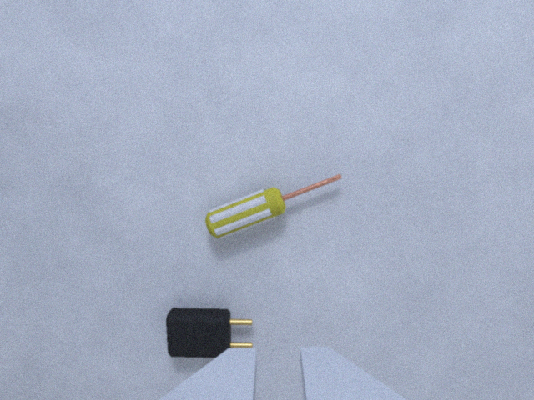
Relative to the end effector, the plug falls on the left.
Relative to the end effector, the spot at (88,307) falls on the left.
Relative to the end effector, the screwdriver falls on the left.
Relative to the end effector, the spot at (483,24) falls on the right.
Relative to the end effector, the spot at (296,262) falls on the right.
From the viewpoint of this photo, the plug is 33.2cm away.
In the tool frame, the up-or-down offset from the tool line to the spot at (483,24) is 10.9cm up.
